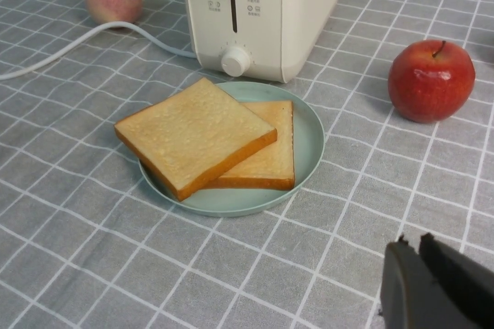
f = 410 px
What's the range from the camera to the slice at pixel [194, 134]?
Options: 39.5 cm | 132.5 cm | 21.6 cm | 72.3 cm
39.5 cm
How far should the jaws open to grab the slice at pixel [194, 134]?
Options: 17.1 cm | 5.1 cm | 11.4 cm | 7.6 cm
11.4 cm
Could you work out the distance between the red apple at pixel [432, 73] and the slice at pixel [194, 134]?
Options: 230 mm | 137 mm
230 mm
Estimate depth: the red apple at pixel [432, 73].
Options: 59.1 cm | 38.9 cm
38.9 cm
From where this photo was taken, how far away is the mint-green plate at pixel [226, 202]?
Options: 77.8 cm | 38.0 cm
38.0 cm
